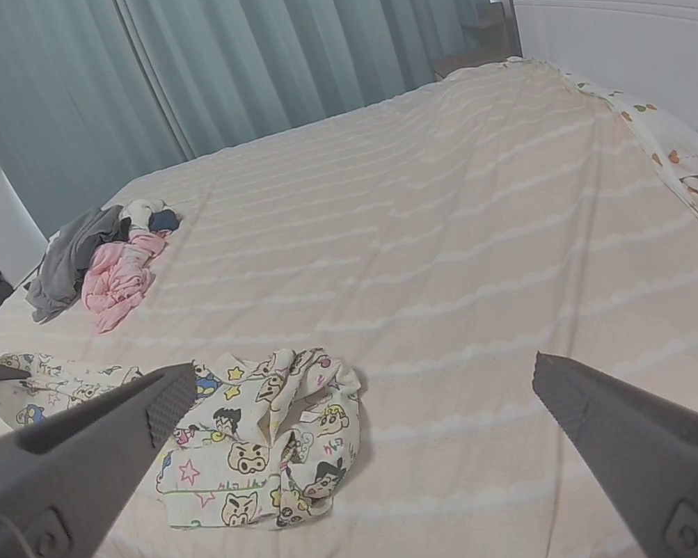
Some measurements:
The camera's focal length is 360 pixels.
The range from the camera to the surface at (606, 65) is 625 mm.
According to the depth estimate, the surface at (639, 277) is 347 mm from the camera.
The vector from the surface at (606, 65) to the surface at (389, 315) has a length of 773 mm.
